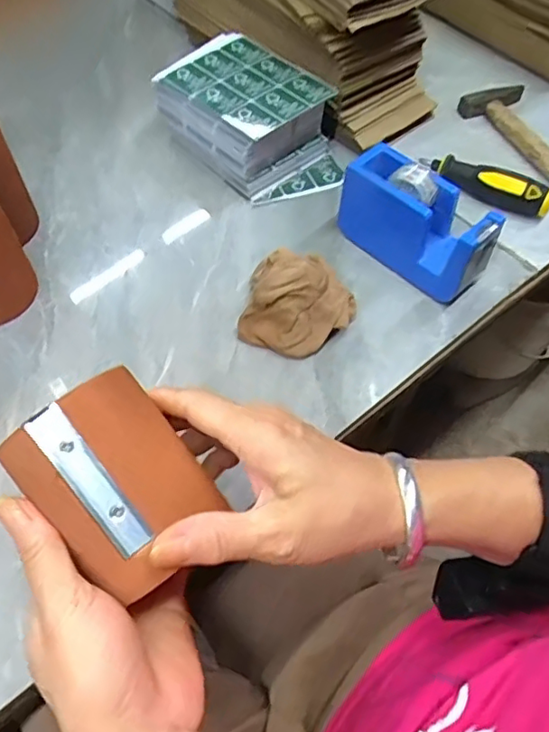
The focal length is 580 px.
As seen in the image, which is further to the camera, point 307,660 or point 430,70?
point 430,70

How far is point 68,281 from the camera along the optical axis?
1.671 ft

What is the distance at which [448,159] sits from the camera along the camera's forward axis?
0.552 meters

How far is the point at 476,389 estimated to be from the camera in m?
1.194

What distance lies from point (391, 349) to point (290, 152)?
0.225 metres

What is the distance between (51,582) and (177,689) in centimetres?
7.8

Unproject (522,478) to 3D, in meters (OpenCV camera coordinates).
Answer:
(0.132, 0.060, 0.309)

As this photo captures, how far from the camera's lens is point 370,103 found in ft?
1.905

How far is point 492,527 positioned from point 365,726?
141 mm

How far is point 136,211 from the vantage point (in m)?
0.566

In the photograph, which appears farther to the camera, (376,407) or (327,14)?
(327,14)

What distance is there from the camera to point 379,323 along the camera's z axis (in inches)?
19.27

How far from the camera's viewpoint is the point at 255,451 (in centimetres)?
28.5

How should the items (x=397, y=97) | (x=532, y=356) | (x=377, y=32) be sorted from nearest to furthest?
1. (x=377, y=32)
2. (x=397, y=97)
3. (x=532, y=356)

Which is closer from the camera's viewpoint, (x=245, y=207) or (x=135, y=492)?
(x=135, y=492)

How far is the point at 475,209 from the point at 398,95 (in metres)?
0.148

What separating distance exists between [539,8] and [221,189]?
407 millimetres

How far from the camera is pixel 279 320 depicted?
0.458 m

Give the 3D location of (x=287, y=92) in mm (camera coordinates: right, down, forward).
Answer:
(12, -247, 524)

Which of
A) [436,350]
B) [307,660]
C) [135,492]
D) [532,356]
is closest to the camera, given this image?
[135,492]

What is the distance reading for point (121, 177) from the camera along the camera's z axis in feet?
1.929

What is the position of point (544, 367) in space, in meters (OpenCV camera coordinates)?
(0.566, 0.003, 1.218)

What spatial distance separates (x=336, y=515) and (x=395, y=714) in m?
0.132
